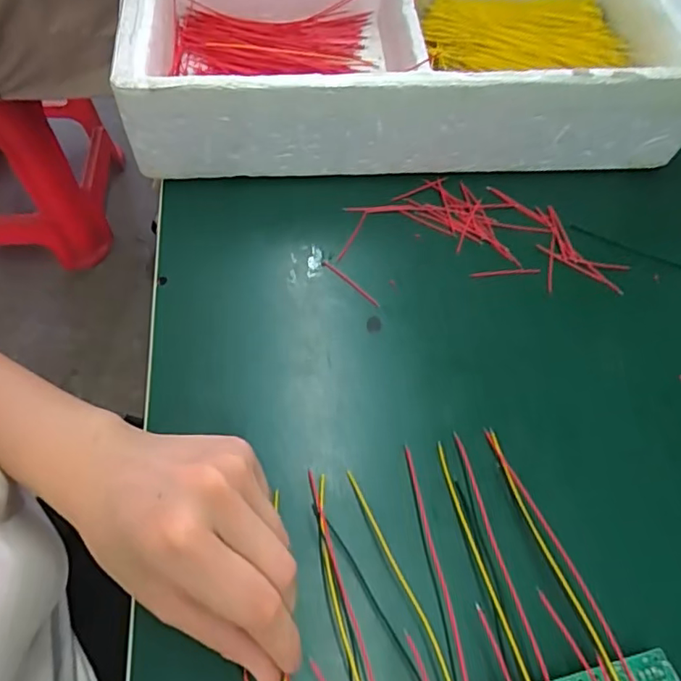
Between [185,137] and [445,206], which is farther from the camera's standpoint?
[445,206]

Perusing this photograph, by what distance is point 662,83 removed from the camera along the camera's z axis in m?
0.337

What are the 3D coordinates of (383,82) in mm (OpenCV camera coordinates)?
(25, -151, 319)

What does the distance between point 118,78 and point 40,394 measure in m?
0.184

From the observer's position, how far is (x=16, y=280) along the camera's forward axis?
118.0 cm

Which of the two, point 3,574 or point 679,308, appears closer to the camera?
point 3,574

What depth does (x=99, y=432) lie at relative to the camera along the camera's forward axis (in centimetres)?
26.1

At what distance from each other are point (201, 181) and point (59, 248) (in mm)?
913

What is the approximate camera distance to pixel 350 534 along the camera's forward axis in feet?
0.918

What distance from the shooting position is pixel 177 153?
0.351 metres

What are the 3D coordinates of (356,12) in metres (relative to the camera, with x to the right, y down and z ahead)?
(0.012, -0.256, 0.420)

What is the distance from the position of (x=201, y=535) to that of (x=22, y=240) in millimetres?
1130

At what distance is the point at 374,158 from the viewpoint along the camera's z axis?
1.214ft

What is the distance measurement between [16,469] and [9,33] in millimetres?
699

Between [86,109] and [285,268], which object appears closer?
[285,268]

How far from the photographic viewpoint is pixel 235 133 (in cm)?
34.0

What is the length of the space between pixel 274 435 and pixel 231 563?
9.7 centimetres

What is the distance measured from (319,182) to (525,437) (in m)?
0.211

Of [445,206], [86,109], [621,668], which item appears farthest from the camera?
[86,109]

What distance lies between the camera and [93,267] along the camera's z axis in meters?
1.215

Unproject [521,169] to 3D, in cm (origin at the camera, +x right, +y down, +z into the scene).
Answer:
(12.6, -12.0, 39.4)

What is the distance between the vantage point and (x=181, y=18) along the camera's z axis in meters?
0.401

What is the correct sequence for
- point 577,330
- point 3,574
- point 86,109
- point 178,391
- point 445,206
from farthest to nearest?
point 86,109 → point 445,206 → point 577,330 → point 178,391 → point 3,574
